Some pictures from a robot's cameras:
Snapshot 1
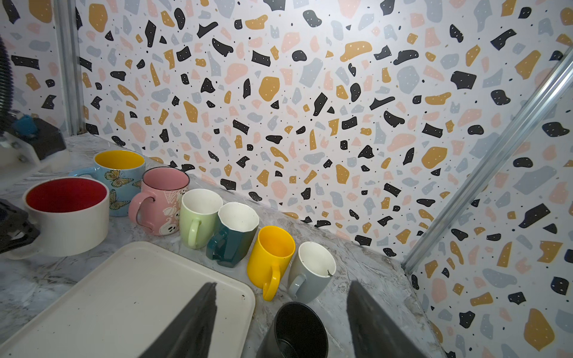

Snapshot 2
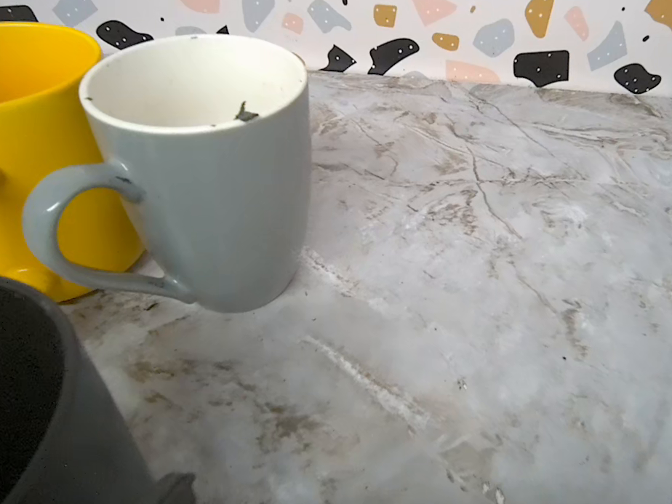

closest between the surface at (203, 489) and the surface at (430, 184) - the surface at (203, 489)
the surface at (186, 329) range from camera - 25.0 cm
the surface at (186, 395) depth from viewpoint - 22.6 cm
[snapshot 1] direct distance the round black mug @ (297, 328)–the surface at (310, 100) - 49.7 cm
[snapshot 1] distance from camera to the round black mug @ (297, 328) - 31.9 cm
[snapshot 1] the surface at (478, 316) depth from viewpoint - 46.2 cm
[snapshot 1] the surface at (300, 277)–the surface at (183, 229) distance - 25.3 cm
